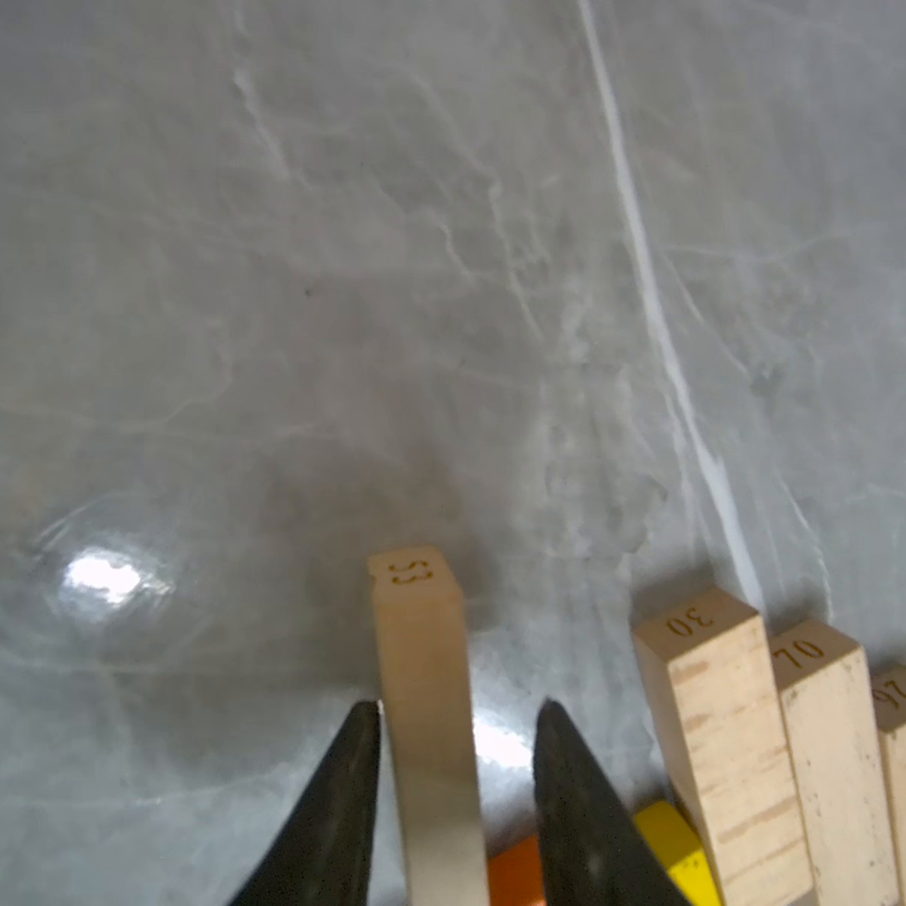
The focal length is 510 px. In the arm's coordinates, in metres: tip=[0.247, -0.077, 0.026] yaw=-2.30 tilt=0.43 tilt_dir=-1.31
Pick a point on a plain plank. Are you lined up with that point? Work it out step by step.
Plain plank: pixel (418, 644)
Going straight down, the gripper lands at: (454, 734)
Offset right in the picture ≈ -0.007 m
Offset up in the picture ≈ 0.020 m
Picture right, in the arm's axes = (cos(yaw), sin(yaw)) = (cos(-2.30), sin(-2.30)) = (-0.666, -0.746)
Picture up, in the arm's axes = (-sin(yaw), cos(yaw)) = (0.746, -0.666)
Move = offset right × picture right + offset up × picture up = -0.007 × (-0.666, -0.746) + 0.020 × (0.746, -0.666) = (0.020, -0.008) m
Target = tip + move = (0.247, -0.077) + (0.020, -0.008) = (0.267, -0.085) m
Length of the move = √(0.020² + (-0.008)²) = 0.022 m
Lined up (within 0.02 m)? 0.022 ≥ 0.02, so no
